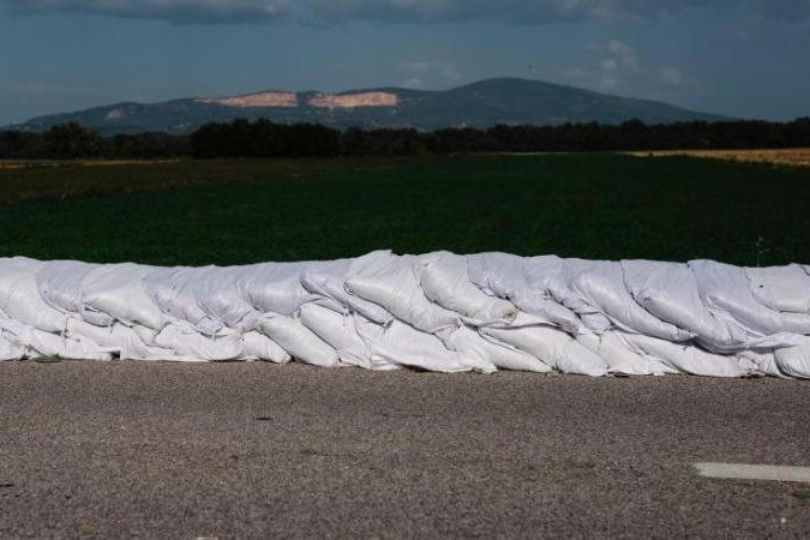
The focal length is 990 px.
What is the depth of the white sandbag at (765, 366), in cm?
700.8
